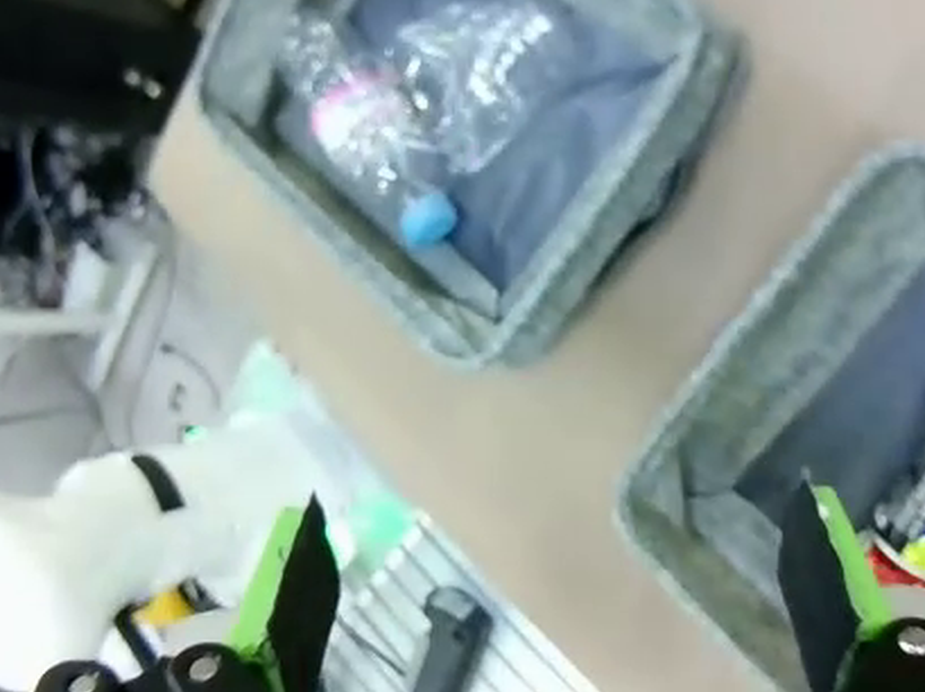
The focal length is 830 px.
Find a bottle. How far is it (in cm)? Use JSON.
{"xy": [369, 127], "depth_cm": 47.4}
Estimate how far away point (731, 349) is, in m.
0.340
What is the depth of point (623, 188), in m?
0.386
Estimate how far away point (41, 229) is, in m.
2.253
